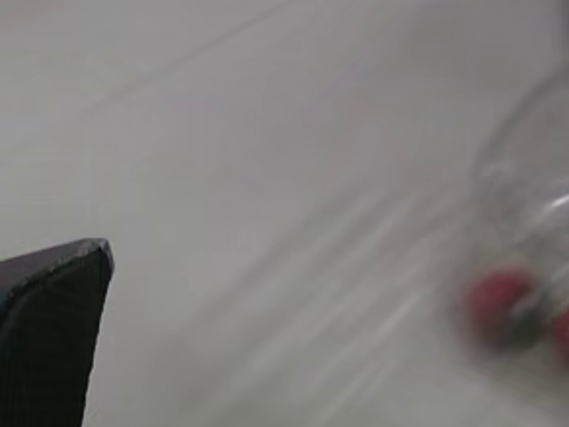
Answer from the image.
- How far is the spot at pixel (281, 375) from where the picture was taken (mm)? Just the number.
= 282
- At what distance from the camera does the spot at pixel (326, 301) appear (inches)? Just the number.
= 12
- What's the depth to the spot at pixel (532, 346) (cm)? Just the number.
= 29
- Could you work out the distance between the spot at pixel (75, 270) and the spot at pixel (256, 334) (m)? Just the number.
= 0.21
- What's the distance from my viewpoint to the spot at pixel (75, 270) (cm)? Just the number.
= 9
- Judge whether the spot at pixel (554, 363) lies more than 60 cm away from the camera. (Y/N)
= N
